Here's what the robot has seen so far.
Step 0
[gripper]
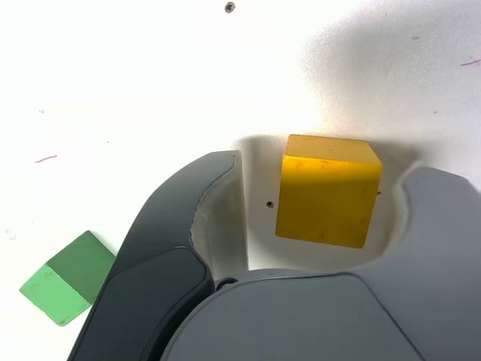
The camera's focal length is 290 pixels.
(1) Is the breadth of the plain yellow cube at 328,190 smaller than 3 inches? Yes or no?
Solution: Yes
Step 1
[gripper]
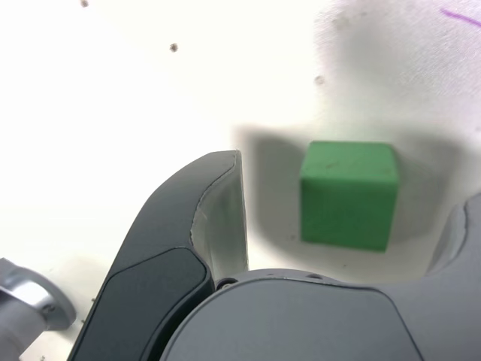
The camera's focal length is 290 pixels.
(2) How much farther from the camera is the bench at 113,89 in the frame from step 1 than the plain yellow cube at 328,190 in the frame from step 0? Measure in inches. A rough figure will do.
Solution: 2 inches
